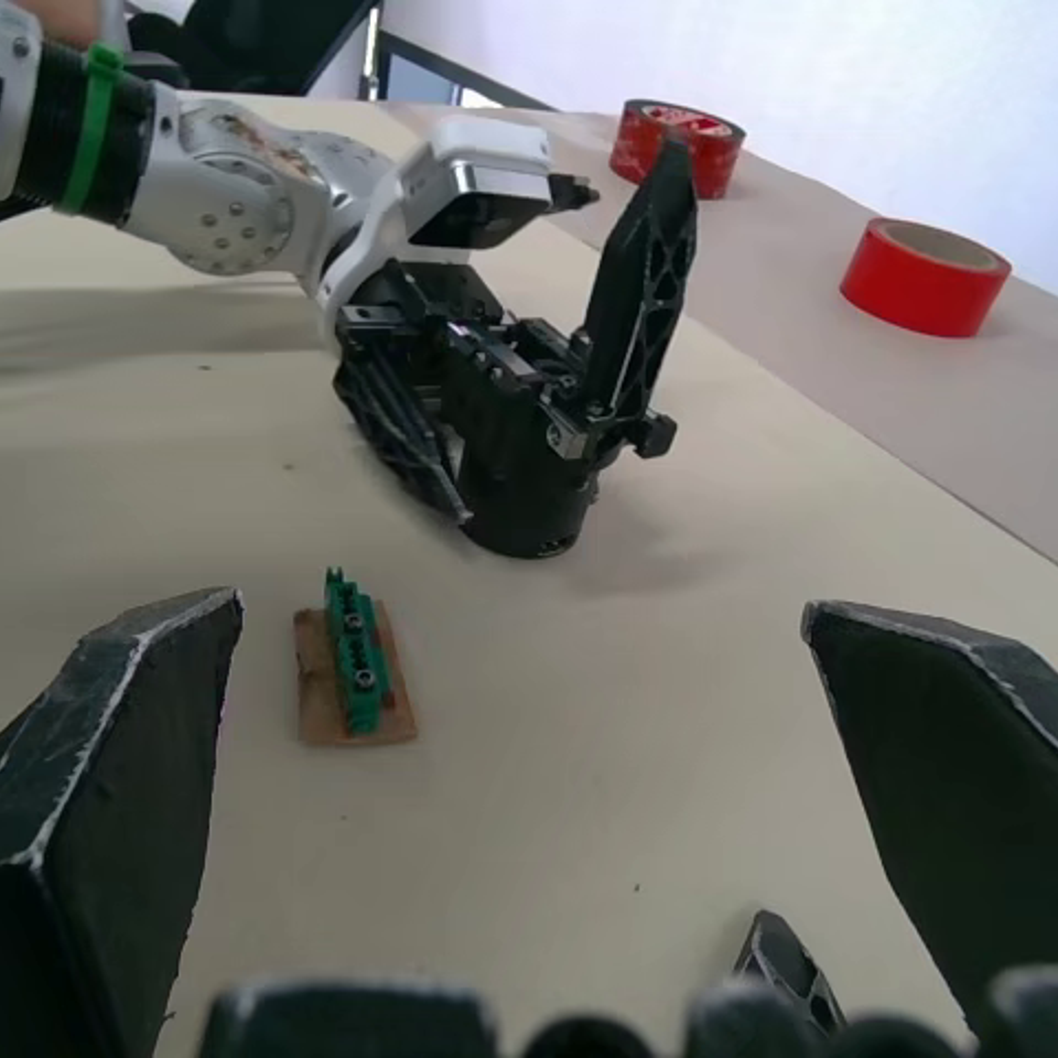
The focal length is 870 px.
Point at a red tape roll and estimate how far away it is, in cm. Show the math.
Pixel: (929, 281)
Edge pixels: (856, 252), (991, 306)
Size in the image = √((991 − 856)² + (306 − 252)²) = 145 px
Actual size ≈ 9.2 cm
Depth = focal length × actual size / size in the image = 870 × 9.2 / 145 = 55.2 cm
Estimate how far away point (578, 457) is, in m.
0.266
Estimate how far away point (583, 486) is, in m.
0.281
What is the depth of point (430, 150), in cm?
28.4
